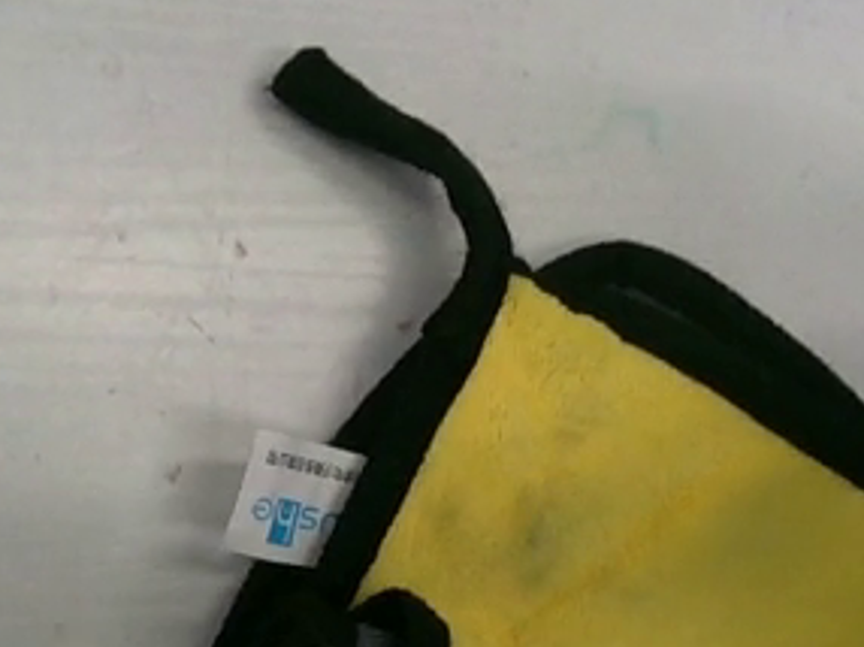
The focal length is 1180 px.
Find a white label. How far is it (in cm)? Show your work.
Location: (297, 488)
Opposite edges: (275, 561), (312, 443)
Apparent span = √((312 - 275)² + (561 - 443)²) = 124 px
Actual span ≈ 2.1 cm
Distance = focal length × actual span / apparent span = 1180 × 2.1 / 124 = 20.0 cm
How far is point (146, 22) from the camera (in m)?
0.196
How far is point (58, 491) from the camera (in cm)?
19.0
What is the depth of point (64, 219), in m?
0.190
